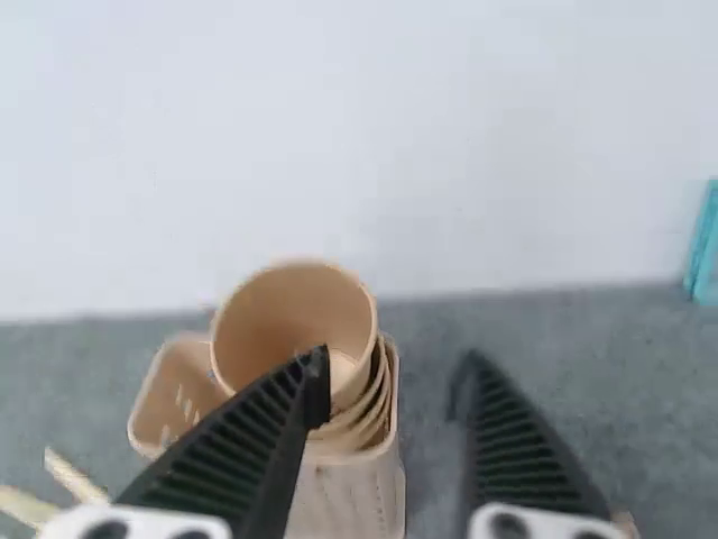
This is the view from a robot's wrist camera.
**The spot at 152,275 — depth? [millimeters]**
Approximately 519mm

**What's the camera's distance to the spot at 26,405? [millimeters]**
Approximately 475mm

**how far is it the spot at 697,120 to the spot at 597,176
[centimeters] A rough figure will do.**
Approximately 8cm

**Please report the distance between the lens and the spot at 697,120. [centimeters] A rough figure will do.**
Approximately 38cm

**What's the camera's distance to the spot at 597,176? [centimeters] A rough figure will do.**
Approximately 42cm

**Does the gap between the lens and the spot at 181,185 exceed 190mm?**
Yes

